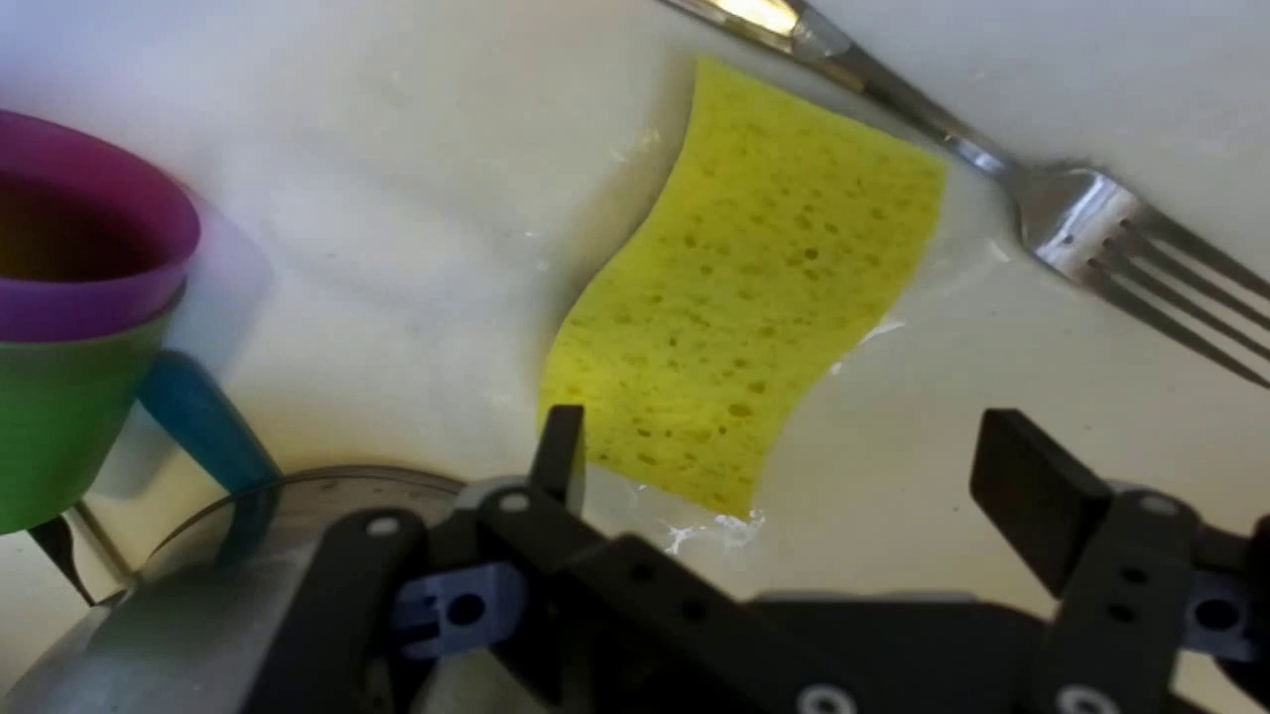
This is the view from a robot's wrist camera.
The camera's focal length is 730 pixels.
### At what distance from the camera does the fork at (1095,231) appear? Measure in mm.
~199 mm.

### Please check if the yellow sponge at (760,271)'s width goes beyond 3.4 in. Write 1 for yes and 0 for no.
0

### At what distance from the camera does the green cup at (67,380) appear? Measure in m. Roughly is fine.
~0.18 m.

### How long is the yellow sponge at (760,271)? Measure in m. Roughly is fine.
~0.11 m.

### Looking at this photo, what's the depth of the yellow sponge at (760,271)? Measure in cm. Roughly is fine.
~20 cm.

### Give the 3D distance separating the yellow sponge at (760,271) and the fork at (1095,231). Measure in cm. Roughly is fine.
~9 cm.

